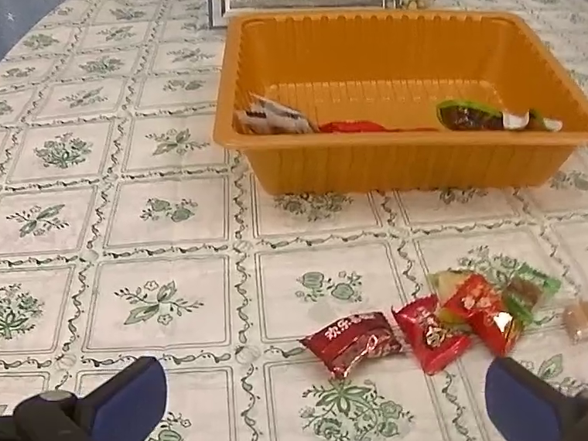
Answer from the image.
**Question:** When resizing the outline of the orange tray located at (388, 69) to match the red foil snack packet located at (357, 337), would a scale factor above 1 be an error?
**Answer:** yes

**Question:** If the red foil snack packet located at (357, 337) were set centered on the orange tray located at (388, 69), would some of the orange tray located at (388, 69) still show around it when seen from above?
**Answer:** yes

